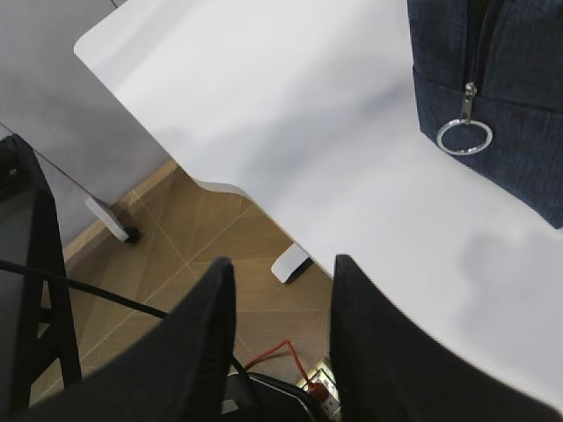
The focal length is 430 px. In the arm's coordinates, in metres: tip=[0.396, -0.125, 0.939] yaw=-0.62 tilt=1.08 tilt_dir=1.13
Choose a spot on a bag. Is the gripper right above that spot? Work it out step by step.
Bag: pixel (487, 70)
Where the gripper would land: (373, 399)
Gap right in the image ≈ 0.094 m
Gap up in the image ≈ 0.128 m
Image right, in the arm's axes = (cos(yaw), sin(yaw)) = (cos(-0.62), sin(-0.62)) = (0.814, -0.581)
Image up, in the arm's axes = (-sin(yaw), cos(yaw)) = (0.581, 0.814)
Move = gap right × image right + gap up × image up = 0.094 × (0.814, -0.581) + 0.128 × (0.581, 0.814) = (0.151, 0.050) m
Goal = tip + move = (0.396, -0.125) + (0.151, 0.050) = (0.547, -0.075) m
Distance to move = √(0.151² + 0.050²) = 0.159 m
Lined up (within 0.02 m)? 0.159 ≥ 0.02, so no
